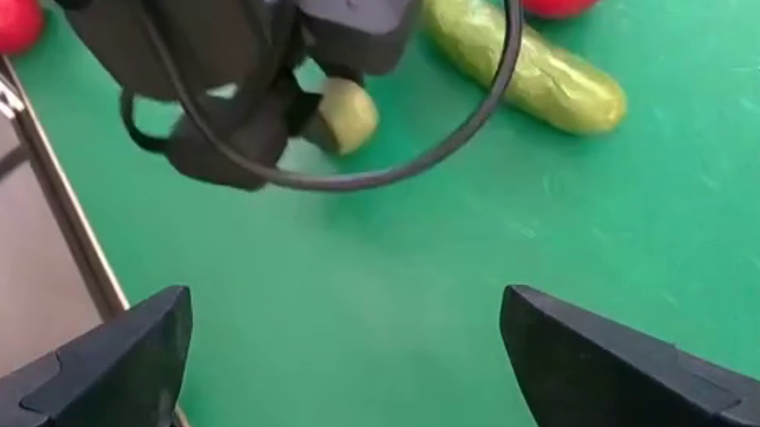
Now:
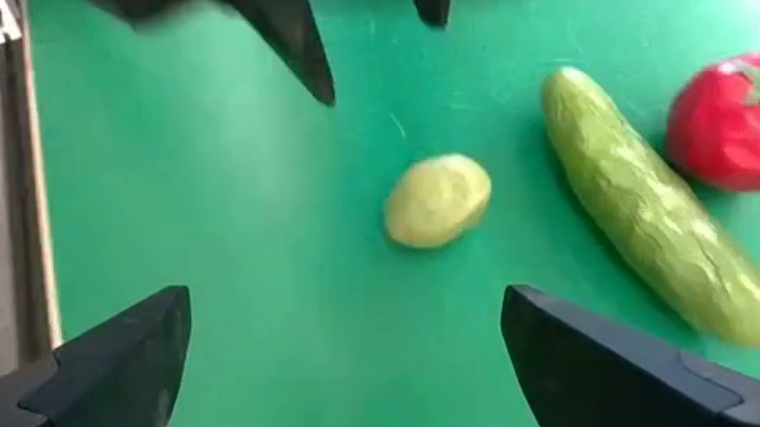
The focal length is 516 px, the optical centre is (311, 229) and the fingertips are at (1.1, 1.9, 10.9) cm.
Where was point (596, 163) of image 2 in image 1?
[452, 35]
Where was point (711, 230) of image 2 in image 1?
[546, 51]
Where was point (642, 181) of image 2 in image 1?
[489, 35]
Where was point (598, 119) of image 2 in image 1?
[446, 1]
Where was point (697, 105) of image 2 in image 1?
out of view
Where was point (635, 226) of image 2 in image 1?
[493, 70]
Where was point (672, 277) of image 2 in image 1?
[529, 97]
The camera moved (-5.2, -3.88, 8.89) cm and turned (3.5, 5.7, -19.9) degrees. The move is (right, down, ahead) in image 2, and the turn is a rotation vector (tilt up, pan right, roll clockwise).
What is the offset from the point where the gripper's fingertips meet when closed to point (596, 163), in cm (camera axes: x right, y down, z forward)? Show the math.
Match in image 1: (452, 35)
Lens distortion: small
Corrected for the turn = (452, 35) rotated by (-3.5, -5.7, 19.9) degrees = (446, 122)
Parallax in x = 446 - 596 = -150 px
Pixels from centre = 446 - 311 = 135 px
Depth = (focal length * move right - pixels from centre * move ahead) / parallax = (516 * (-5.2) - 135 * 8.89) / (-150) = (-2683.2 - 1200.15) / (-150) = -3883.35 / (-150) = 25.9 cm
Right of the camera ~ 14.5 cm
Down from the camera ~ -3.3 cm
Offset = (right, down, depth) - fingertips = (14.5, -3.3, 25.9) - (1.1, 1.9, 10.9) = (13.4, -5.2, 15.0) cm
Between the fingers? no
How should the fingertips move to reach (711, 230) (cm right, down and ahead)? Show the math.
Match in image 1: (546, 51)
Lens distortion: small
Corrected for the turn = (546, 51) rotated by (-3.5, -5.7, 19.9) degrees = (523, 168)
Parallax in x = 523 - 711 = -188 px
Pixels from centre = 523 - 311 = 212 px
Depth = (focal length * move right - pixels from centre * move ahead) / parallax = (516 * (-5.2) - 212 * 8.89) / (-188) = (-2683.2 - 1884.68) / (-188) = -4567.88 / (-188) = 24.3 cm
Right of the camera ~ 19.2 cm
Down from the camera ~ 0.0 cm
Offset = (right, down, depth) - fingertips = (19.2, 0.0, 24.3) - (1.1, 1.9, 10.9) = (18.1, -1.9, 13.4) cm
Between the fingers? no
